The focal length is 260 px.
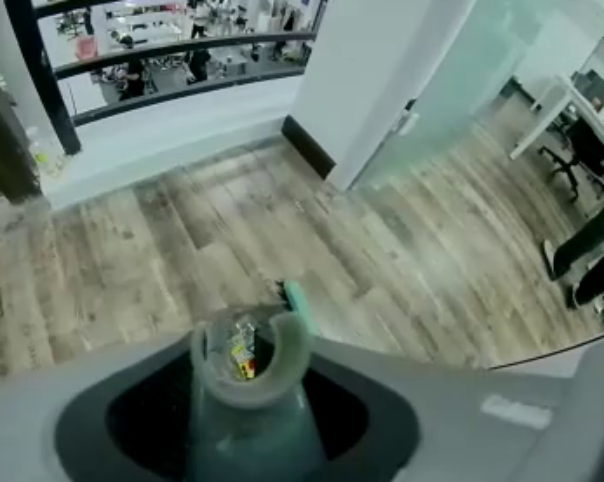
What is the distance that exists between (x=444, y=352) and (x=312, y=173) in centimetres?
89.3

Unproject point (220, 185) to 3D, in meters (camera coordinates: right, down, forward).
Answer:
(-0.305, -0.212, 0.952)

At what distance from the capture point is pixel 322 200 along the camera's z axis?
3.595 ft

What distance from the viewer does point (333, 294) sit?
922 mm

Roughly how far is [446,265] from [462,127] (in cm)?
82.2

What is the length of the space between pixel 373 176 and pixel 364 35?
1.952ft

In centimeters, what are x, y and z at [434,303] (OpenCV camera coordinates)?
(53.5, 25.3, 106.9)

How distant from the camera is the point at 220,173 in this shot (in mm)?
977

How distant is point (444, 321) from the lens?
105.3 cm

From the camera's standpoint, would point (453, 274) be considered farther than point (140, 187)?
Yes

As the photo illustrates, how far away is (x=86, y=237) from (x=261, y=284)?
1.994 feet

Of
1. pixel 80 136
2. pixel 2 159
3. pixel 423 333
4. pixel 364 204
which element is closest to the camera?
pixel 2 159

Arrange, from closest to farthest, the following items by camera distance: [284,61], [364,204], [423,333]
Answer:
[423,333] → [364,204] → [284,61]

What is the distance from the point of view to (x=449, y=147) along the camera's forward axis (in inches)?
63.60

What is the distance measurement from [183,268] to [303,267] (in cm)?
40.2

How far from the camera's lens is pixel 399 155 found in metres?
1.150

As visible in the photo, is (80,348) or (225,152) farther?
(225,152)

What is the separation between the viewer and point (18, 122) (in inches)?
17.84

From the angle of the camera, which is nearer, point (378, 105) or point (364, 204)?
point (378, 105)

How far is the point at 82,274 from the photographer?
0.624 meters

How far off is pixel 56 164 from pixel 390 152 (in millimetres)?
1242

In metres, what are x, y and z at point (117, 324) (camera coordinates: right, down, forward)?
(-0.504, 0.258, 0.617)

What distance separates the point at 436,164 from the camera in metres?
1.561
